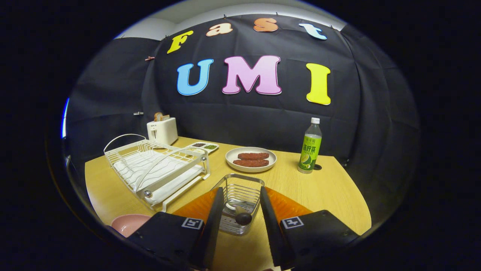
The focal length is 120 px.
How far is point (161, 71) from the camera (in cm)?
70.8
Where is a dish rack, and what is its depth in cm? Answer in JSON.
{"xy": [159, 168], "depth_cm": 34.9}
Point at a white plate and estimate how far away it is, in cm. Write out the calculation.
Position in the image: (231, 155)
Opposite edges: (226, 159), (276, 159)
Apparent size = 276 - 226 = 50 px
Physical size: about 18.8 cm
Distance = focal length * physical size / apparent size = 120 * 18.8 / 50 = 45.1 cm
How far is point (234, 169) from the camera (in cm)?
40.6
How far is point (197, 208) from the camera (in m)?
0.089
